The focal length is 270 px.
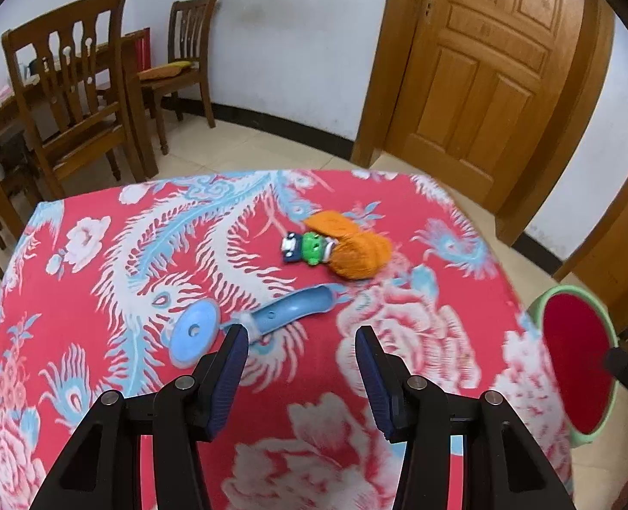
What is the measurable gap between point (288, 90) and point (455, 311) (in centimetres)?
142.2

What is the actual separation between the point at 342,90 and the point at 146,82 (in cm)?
103.5

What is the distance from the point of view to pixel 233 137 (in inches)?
56.13

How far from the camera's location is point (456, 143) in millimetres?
1208

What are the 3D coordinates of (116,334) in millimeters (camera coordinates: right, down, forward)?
(-143, 57, 148)

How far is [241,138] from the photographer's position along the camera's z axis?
4.688 ft

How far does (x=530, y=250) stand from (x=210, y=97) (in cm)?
214.8

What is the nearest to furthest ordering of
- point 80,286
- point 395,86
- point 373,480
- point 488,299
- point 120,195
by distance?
1. point 373,480
2. point 80,286
3. point 488,299
4. point 120,195
5. point 395,86

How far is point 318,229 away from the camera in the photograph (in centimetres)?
21.1

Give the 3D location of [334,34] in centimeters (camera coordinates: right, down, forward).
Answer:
(10.7, -102.4, 91.6)

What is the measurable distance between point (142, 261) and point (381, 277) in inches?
7.88

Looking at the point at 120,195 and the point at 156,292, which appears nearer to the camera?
the point at 156,292

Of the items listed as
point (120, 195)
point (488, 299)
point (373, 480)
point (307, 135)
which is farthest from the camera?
point (307, 135)

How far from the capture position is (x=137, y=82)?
2.453ft

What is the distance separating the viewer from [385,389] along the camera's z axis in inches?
2.97

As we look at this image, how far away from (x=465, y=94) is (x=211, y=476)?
5.072 feet

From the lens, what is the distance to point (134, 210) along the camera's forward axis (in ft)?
0.738

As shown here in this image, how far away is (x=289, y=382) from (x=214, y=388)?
0.289 feet

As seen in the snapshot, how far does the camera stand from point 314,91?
118.9 centimetres

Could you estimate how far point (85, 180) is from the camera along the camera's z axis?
3.513 ft

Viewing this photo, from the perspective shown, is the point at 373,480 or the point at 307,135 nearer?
the point at 373,480

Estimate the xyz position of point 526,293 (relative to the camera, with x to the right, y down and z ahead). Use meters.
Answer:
(1.025, 0.174, 0.967)

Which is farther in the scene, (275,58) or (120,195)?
(275,58)
